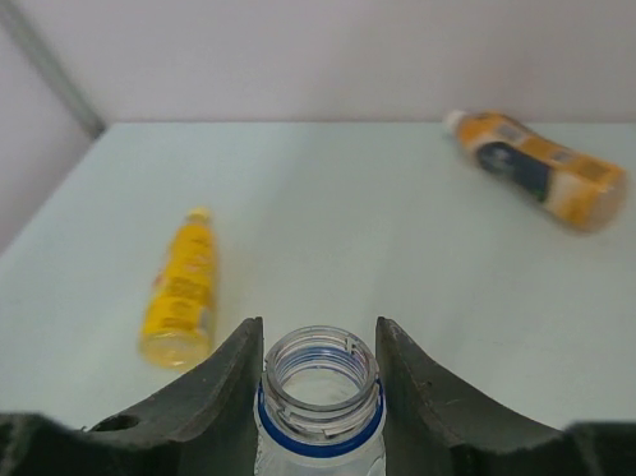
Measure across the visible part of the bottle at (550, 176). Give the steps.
True size ≈ 20.8 cm
Opposite edges: (448, 130), (618, 207)
Size in the image = √((618 - 448)² + (207 - 130)²) = 187 px
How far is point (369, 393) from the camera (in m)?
0.126
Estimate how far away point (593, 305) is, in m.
0.445
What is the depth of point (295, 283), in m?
0.558
